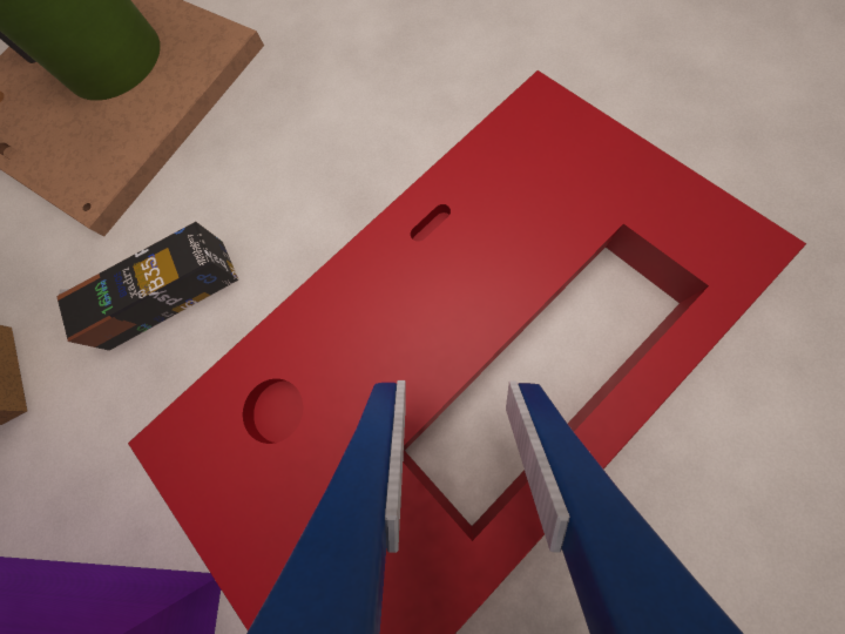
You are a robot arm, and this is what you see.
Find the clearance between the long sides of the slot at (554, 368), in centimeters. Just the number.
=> 3.3
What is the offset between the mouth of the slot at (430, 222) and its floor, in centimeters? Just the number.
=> 0.6
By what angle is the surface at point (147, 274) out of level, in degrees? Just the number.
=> 0
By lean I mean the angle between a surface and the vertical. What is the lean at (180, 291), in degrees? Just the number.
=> 0
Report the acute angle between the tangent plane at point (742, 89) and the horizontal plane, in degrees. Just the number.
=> 0
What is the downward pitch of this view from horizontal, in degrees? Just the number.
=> 73
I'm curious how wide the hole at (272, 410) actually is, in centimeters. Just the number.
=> 2.1
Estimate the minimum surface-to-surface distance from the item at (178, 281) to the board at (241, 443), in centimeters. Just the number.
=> 3.2
